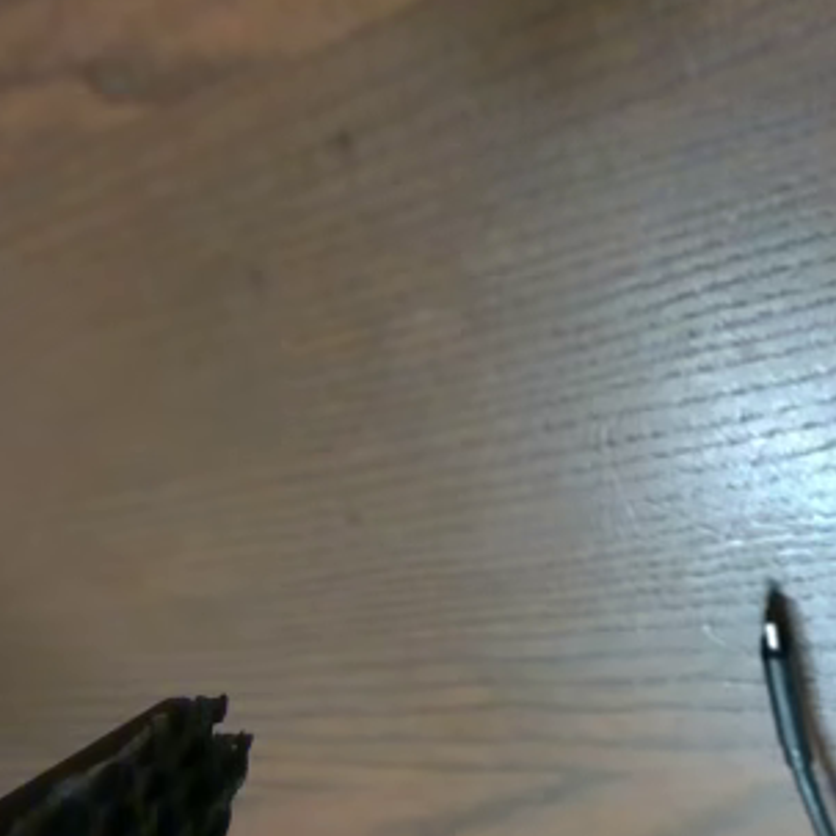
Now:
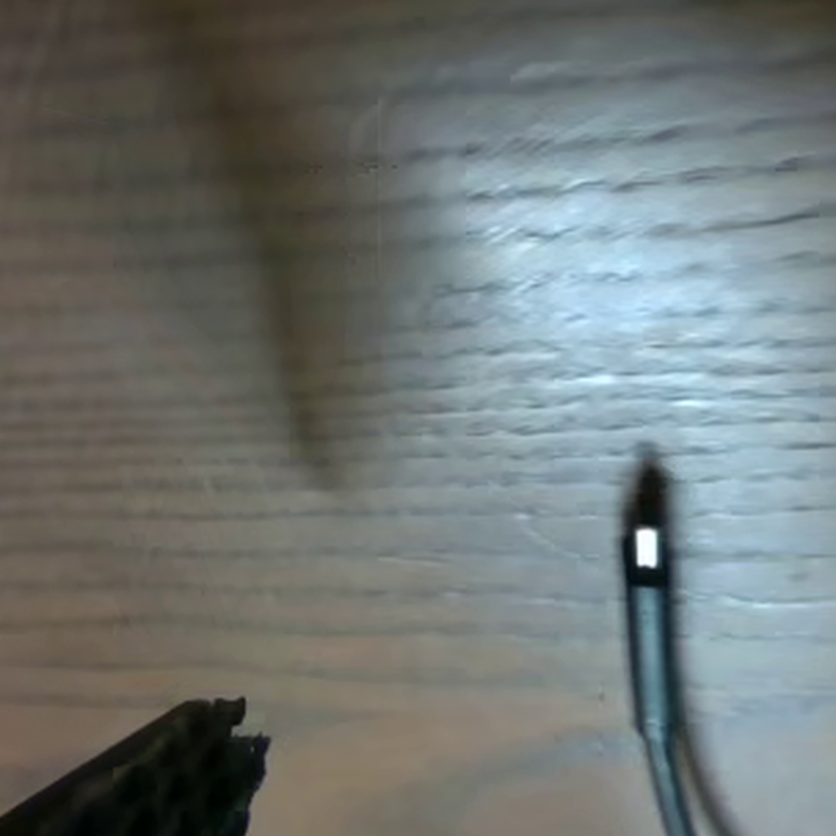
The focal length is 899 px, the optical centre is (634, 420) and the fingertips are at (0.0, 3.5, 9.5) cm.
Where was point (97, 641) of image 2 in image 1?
[472, 722]
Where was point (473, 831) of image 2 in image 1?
out of view
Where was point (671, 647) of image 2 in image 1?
[807, 711]
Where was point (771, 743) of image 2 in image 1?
out of view
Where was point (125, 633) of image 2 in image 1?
[490, 715]
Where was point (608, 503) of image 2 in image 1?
[753, 616]
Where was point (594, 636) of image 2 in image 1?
[762, 709]
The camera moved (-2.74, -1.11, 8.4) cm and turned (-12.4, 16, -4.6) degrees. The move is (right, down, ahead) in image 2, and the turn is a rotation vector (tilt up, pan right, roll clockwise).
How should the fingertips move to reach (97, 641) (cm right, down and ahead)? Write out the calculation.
Match in image 1: (472, 722)
Lens distortion: small
With the camera's turn undone = (472, 722) rotated by (12.4, -16, 4.6) degrees = (188, 510)
Shift in y = 510 - 641 = -131 px
Pixels from centre = 510 - 420 = 90 px
Depth = (focal length * move down - pixels from centre * move ahead) / shift = (899 * (-1.11) - 90 * 8.4) / (-131) = (-997.89 - 756) / (-131) = -1753.89 / (-131) = 13.4 cm
Right of the camera = (x - centre x) * depth / focal length = (97 - 634) * 13.4 / 899 = -8.0 cm
Down from the camera = (y - centre y) * depth / focal length = (641 - 420) * 13.4 / 899 = 3.3 cm
From the fingertips = (right, down, depth) - fingertips = (-8.0, 3.3, 13.4) - (0.0, 3.5, 9.5) = (-8.0, -0.2, 3.9) cm
Would the fingertips close on that exact spot? no
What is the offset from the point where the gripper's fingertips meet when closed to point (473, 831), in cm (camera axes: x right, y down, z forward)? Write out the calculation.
Match in image 1: out of view, so can't triangulate
Depth by eye: about 16.8 cm
Right of the camera = (x - centre x) * depth / focal length = (473 - 634) * 16.8 / 899 = -3.0 cm
Down from the camera = (y - centre y) * depth / focal length = (831 - 420) * 16.8 / 899 = 7.7 cm
From the fingertips = (right, down, depth) - fingertips = (-3.0, 7.7, 16.8) - (0.0, 3.5, 9.5) = (-3.0, 4.2, 7.3) cm
Would the fingertips close on that exact spot? no
